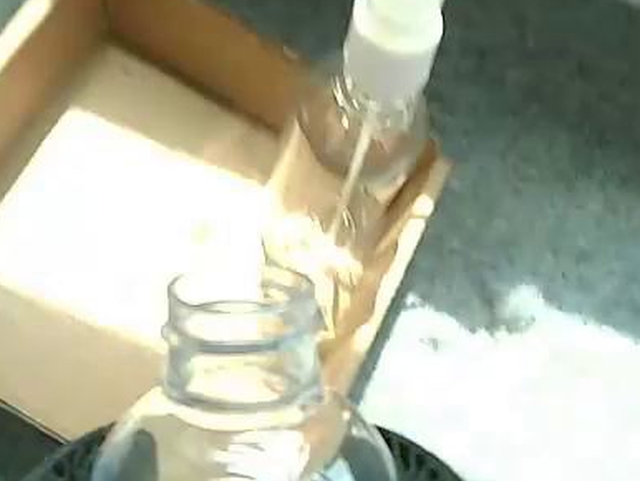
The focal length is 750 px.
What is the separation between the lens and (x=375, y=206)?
26.3cm

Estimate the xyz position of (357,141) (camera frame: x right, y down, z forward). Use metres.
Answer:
(0.011, -0.029, 0.225)

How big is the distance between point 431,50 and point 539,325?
6.19 inches

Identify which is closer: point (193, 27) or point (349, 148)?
point (349, 148)

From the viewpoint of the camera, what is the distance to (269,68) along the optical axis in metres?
0.285

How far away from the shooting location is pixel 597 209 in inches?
13.34

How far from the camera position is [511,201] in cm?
33.0

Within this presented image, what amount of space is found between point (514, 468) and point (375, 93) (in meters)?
0.161

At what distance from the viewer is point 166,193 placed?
29.0cm

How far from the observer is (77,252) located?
27.3 cm

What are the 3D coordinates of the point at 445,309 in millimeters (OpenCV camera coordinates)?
(50, 28, 303)

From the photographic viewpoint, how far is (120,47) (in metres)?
0.306

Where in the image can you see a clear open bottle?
(223, 349)

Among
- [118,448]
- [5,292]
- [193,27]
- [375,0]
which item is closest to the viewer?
[118,448]

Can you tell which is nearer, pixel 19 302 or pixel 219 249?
pixel 19 302

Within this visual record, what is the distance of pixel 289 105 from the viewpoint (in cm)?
29.4

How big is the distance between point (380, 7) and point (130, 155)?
0.141 meters

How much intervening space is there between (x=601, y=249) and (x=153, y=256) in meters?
0.191
